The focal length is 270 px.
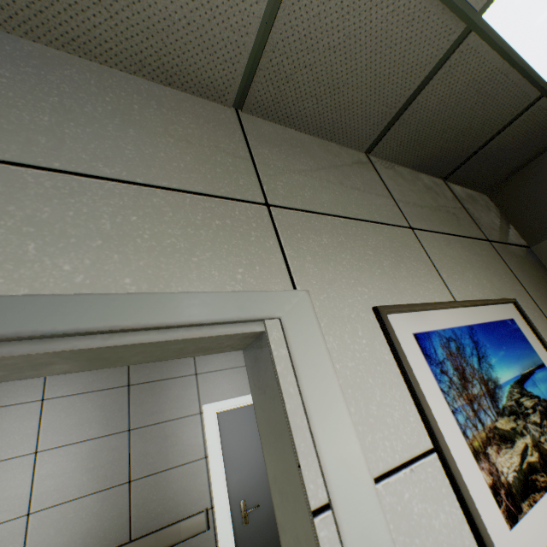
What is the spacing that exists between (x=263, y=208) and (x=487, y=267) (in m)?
1.69

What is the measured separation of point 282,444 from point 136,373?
329 centimetres

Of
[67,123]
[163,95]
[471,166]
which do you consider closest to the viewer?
[67,123]

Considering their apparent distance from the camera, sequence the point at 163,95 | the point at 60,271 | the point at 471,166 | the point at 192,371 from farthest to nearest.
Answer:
the point at 192,371, the point at 471,166, the point at 163,95, the point at 60,271

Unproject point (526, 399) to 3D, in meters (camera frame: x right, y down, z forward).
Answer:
(1.16, 0.58, 1.25)

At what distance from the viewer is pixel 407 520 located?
0.73 meters

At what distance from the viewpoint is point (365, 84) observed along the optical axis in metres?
1.52

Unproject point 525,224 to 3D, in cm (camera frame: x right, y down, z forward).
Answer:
(240, -47, 260)

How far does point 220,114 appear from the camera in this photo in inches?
54.3

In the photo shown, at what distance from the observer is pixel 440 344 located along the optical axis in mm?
1177

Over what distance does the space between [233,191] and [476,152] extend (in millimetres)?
2281

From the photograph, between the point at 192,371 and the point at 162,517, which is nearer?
the point at 162,517

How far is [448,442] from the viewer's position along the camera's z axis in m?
0.92

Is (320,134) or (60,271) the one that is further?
(320,134)

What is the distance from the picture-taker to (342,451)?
2.42 feet

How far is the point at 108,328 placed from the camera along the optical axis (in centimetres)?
64

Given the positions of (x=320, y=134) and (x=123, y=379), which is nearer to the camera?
(x=320, y=134)

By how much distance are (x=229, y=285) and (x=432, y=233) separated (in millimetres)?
1504

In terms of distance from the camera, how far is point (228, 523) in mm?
3049

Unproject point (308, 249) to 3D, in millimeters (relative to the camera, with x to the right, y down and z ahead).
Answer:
(144, -101, 1135)

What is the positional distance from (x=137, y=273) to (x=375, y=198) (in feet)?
4.67

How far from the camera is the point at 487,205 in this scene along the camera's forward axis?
2.69 m

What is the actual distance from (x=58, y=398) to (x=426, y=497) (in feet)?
11.9
